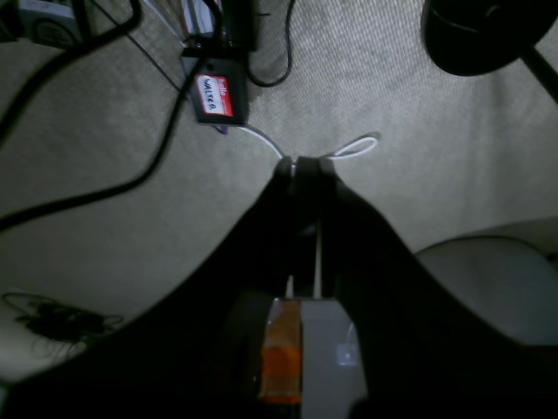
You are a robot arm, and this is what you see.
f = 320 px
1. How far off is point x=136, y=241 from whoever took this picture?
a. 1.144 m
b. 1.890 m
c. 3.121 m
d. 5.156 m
a
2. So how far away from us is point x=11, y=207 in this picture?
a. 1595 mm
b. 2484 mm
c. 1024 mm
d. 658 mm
c
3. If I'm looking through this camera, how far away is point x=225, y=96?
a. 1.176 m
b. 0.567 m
b
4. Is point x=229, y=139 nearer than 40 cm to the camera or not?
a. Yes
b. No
b
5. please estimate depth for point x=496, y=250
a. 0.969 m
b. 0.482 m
a
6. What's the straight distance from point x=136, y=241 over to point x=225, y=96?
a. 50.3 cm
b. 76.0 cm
b
